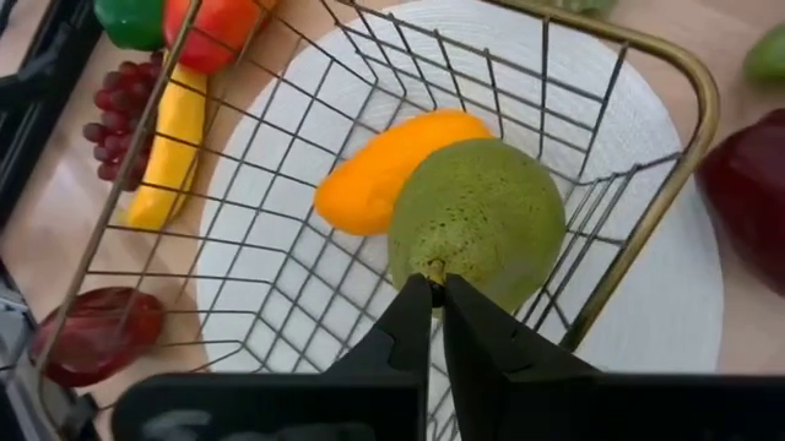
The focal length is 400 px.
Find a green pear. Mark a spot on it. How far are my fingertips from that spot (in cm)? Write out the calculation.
Where the fingertips would meet: pixel (432, 290), depth ≈ 10.9 cm
Green pear: pixel (478, 228), depth ≈ 12.8 cm
Forward = object depth − fingertip depth = 12.8 − 10.9 = 1.9 cm
Right of the fingertips ≈ 1.7 cm
Down from the fingertips ≈ -1.7 cm
Distance = √(forward² + right² + down²) = √(1.9² + 1.7² + (-1.7)²) = 3.1 cm
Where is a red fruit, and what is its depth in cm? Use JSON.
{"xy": [124, 338], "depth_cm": 32.2}
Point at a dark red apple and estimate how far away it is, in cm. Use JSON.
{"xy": [740, 173], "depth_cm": 16.5}
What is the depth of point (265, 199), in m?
0.296
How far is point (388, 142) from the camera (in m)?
0.224
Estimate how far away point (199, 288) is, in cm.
34.2
